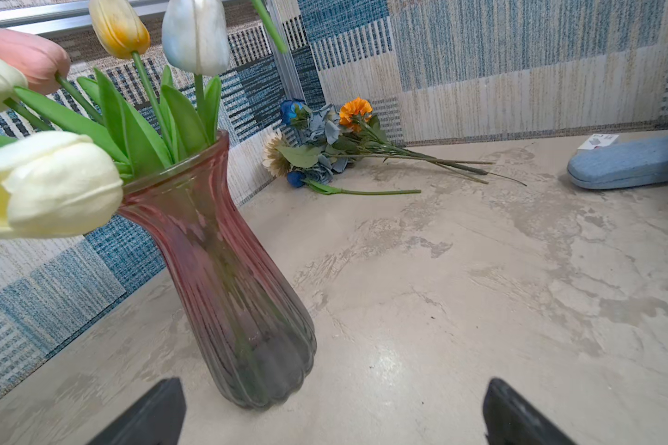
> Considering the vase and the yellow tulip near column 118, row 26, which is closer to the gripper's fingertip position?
vase
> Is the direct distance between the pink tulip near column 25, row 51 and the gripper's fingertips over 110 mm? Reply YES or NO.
YES
